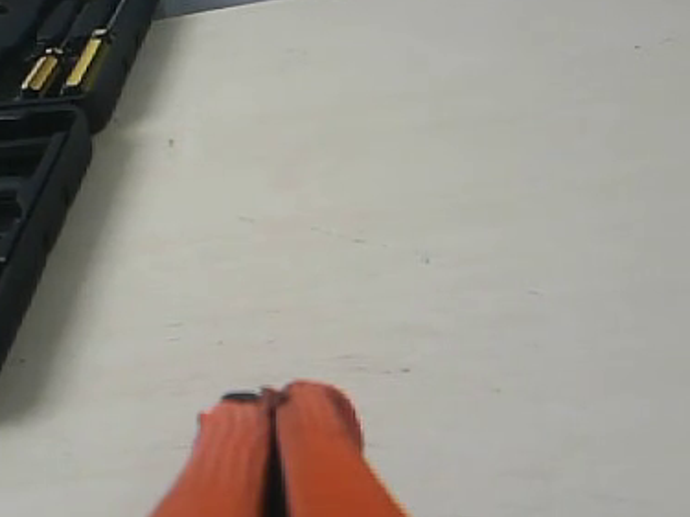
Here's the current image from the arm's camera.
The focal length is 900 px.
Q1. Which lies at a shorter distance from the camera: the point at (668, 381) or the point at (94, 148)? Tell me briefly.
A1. It's the point at (668, 381).

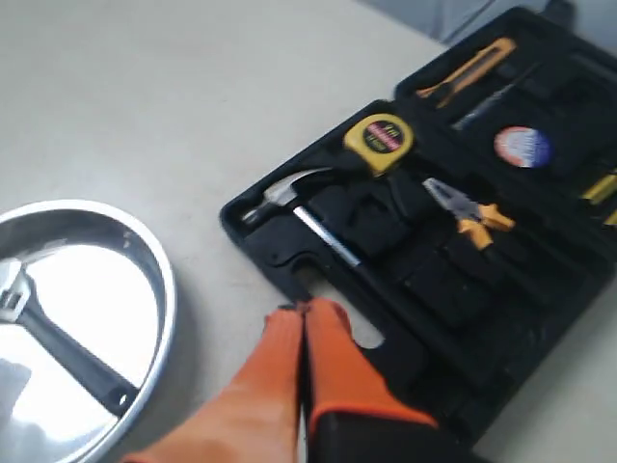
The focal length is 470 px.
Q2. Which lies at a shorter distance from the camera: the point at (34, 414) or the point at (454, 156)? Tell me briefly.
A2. It's the point at (34, 414).

